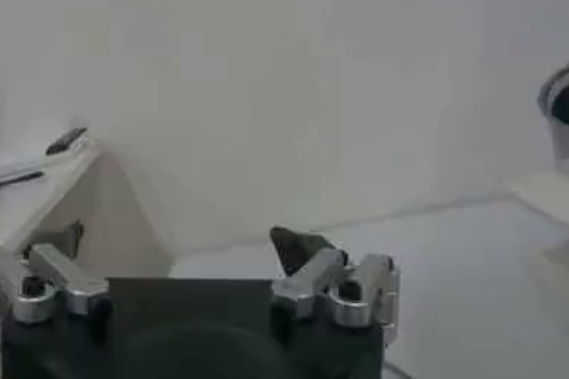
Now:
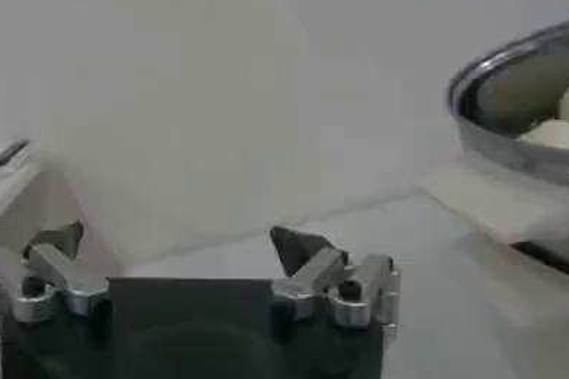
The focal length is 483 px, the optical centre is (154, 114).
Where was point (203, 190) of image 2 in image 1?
[258, 184]
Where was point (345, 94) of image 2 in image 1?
[412, 92]
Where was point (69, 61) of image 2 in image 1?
[129, 50]
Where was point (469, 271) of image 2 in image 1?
[562, 283]
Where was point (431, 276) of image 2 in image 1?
[502, 286]
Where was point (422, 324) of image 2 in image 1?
[493, 335]
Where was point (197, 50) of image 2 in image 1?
[259, 43]
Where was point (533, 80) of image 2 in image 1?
out of view
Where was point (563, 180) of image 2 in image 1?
out of view
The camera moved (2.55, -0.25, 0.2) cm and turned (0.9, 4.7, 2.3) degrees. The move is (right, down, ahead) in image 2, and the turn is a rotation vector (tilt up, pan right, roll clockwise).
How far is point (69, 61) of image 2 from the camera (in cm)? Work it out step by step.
In image 1: (129, 50)
Lens distortion: small
Corrected for the turn = (129, 50) rotated by (-0.9, -4.7, -2.3) degrees = (87, 59)
Shift in x = 87 - 69 = 18 px
Pixels from centre = 87 - 154 = -67 px
Depth = (focal length × move right - pixels from centre × move ahead) / shift = (483 × 2.55 - (-67) × 0.2) / 18 = (1231.65 - (-13.4)) / 18 = 1245.05 / 18 = 69.2 cm
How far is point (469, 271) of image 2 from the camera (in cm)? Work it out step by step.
In image 1: (562, 283)
Lens distortion: small
Corrected for the turn = (562, 283) rotated by (-0.9, -4.7, -2.3) degrees = (506, 266)
Shift in x = 506 - 469 = 37 px
Pixels from centre = 506 - 154 = 352 px
Depth = (focal length × move right - pixels from centre × move ahead) / shift = (483 × 2.55 - 352 × 0.2) / 37 = (1231.65 - 70.4) / 37 = 1161.25 / 37 = 31.4 cm
